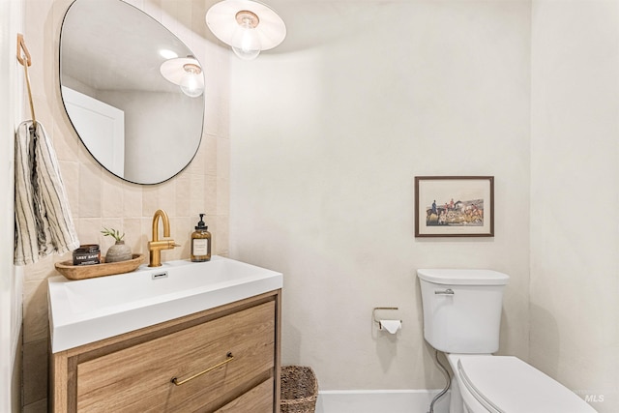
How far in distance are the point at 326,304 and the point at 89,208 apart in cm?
123

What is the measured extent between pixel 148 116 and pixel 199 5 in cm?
72

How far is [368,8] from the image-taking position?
1.64 meters

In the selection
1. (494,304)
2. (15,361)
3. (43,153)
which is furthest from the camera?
(494,304)

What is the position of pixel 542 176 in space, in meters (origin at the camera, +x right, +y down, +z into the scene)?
(1.26, -0.16, 1.56)

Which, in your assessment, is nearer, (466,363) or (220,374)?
(220,374)

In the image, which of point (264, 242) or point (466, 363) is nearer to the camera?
point (466, 363)

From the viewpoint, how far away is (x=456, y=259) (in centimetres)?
163

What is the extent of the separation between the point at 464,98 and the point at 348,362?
64.7 inches

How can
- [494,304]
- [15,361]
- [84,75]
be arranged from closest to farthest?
[15,361]
[84,75]
[494,304]

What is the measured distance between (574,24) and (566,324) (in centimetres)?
144

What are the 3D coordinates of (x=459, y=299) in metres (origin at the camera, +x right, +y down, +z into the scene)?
(0.76, 0.47, 1.45)

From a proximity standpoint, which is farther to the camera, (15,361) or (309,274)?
(309,274)

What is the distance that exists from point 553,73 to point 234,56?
1.72 metres

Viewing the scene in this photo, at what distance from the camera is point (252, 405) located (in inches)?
42.9

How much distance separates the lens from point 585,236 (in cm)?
130

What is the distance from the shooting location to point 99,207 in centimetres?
118

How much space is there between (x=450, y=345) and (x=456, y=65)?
1526 mm

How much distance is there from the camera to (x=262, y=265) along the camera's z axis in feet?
5.45

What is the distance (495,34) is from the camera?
1.63 meters

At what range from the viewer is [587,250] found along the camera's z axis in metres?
1.29

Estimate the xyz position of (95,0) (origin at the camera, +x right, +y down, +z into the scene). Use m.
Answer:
(-0.89, -0.85, 1.19)

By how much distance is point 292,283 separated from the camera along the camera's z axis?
1.65 m
